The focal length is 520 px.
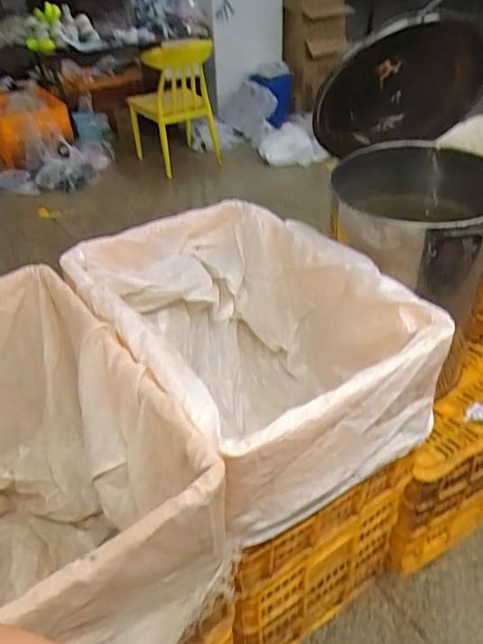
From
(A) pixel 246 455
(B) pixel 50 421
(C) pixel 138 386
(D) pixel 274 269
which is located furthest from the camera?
(D) pixel 274 269

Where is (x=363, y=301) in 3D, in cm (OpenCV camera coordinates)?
(24.2, -4.0, 102.2)

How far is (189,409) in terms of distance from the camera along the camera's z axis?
74.1 centimetres

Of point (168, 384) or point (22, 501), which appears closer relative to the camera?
point (168, 384)

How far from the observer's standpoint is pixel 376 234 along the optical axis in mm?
1067

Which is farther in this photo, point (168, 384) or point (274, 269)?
point (274, 269)

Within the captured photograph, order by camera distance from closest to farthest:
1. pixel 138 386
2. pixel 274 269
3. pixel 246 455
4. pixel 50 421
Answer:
1. pixel 246 455
2. pixel 138 386
3. pixel 50 421
4. pixel 274 269

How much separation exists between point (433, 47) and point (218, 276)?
0.657 m

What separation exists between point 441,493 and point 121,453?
794 millimetres

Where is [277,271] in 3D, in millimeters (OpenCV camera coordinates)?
(84, -119, 1212)

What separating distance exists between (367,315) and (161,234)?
541 millimetres

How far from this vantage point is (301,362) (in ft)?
4.156

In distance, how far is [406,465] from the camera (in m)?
1.102

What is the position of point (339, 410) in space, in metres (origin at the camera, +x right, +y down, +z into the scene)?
(0.140, 0.127, 0.741)

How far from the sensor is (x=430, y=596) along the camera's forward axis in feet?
4.324

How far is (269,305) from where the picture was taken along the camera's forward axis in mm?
1245

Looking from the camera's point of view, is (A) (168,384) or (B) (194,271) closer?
(A) (168,384)

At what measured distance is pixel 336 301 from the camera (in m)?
1.095

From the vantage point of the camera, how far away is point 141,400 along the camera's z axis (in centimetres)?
76.0

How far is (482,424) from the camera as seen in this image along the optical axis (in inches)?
48.59

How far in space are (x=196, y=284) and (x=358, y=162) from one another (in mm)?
480

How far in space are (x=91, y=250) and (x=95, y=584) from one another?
0.792 m

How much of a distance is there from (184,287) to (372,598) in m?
0.911
